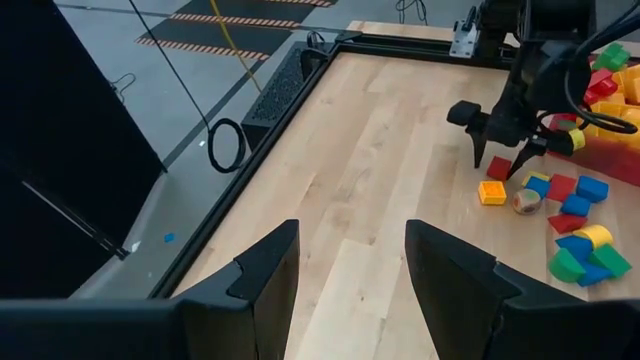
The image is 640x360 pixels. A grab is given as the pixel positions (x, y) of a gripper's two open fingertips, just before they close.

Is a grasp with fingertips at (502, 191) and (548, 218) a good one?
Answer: Yes

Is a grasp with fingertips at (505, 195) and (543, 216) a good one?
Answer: Yes

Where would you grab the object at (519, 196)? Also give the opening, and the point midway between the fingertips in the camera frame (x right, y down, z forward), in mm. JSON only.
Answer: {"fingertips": [[506, 195], [544, 214]], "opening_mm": 58, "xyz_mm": [314, 33, 501]}

